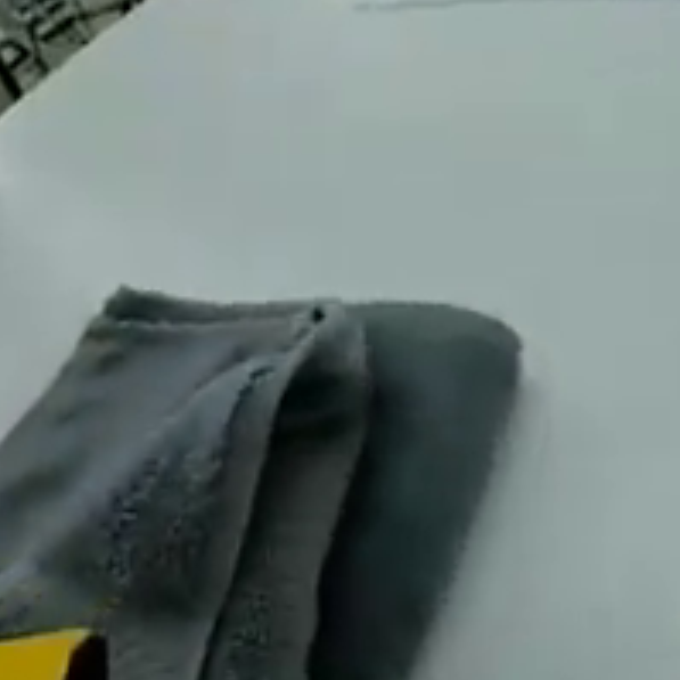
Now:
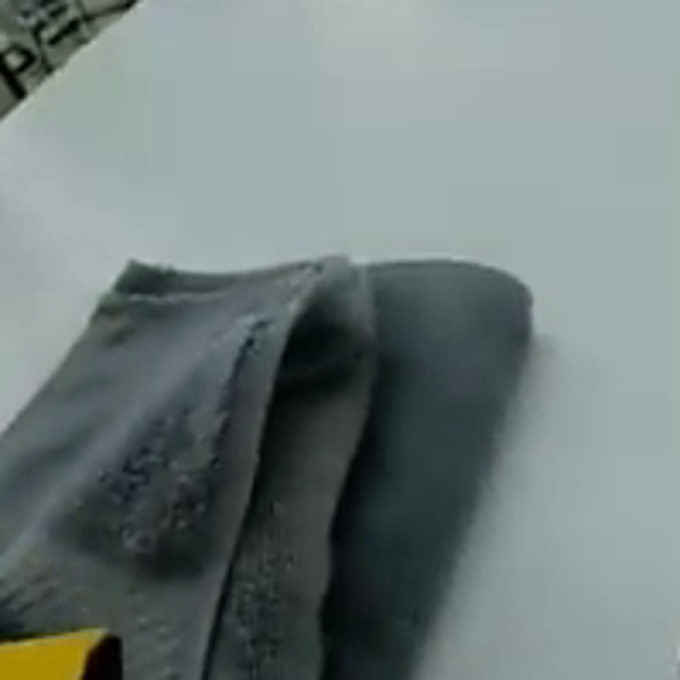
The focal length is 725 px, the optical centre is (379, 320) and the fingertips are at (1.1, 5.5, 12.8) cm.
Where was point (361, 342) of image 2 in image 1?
[355, 389]
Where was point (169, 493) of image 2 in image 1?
[162, 535]
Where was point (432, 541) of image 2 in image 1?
[420, 584]
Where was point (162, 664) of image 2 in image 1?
out of view
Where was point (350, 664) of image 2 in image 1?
out of view
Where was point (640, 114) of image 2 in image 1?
[635, 154]
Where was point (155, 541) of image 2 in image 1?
[147, 581]
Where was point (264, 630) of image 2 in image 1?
[253, 675]
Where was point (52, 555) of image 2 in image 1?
[42, 586]
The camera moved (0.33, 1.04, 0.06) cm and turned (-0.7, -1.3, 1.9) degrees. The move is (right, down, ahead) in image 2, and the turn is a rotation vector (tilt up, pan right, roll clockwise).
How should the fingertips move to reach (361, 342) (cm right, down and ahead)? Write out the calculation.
In image 1: (355, 389)
Lens distortion: small
Without the rotation = (355, 389) rotated by (0.7, 1.3, -1.9) degrees = (374, 381)
Shift in y = 381 - 342 = 39 px
Pixels from centre = 381 - 320 = 61 px
Depth = (focal length * move down - pixels from centre * move ahead) / shift = (725 * 1.04 - 61 * 0.06) / 39 = (754 - 3.66) / 39 = 750.34 / 39 = 19.2 cm
Right of the camera = (x - centre x) * depth / focal length = (361 - 379) * 19.2 / 725 = -0.5 cm
Down from the camera = (y - centre y) * depth / focal length = (342 - 320) * 19.2 / 725 = 0.6 cm
Offset = (right, down, depth) - fingertips = (-0.5, 0.6, 19.2) - (1.1, 5.5, 12.8) = (-1.6, -4.9, 6.4) cm
Between the fingers? no
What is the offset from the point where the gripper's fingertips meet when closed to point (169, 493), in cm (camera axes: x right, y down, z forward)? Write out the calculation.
In image 1: (162, 535)
Lens distortion: too large to triangulate
Depth ~ 16.7 cm
Right of the camera ~ -5.1 cm
Down from the camera ~ 4.2 cm
Offset = (right, down, depth) - fingertips = (-5.1, 4.2, 16.7) - (1.1, 5.5, 12.8) = (-6.2, -1.3, 3.9) cm
Between the fingers? no
